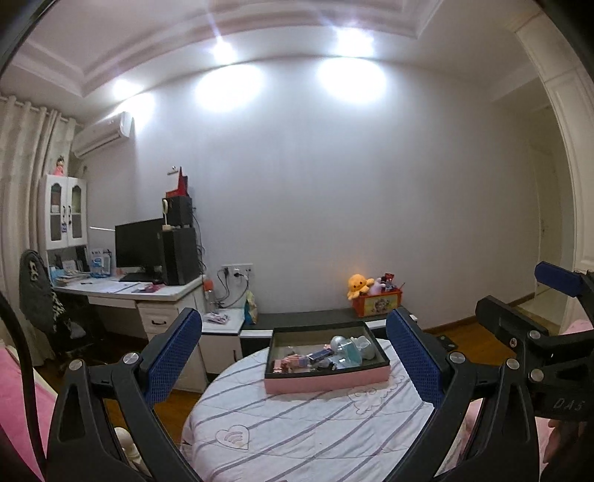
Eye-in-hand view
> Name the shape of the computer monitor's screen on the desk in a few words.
A flat rectangle
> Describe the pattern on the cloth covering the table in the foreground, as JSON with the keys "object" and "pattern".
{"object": "tablecloth", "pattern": "stripes and heart shapes"}
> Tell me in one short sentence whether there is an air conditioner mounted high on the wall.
Yes, a white air conditioner is mounted high on the wall at the left.
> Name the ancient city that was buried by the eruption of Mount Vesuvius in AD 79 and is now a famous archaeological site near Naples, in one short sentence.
The city was Pompeii.
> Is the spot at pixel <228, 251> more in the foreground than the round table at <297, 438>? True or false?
false
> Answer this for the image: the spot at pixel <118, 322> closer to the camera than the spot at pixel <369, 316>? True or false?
false
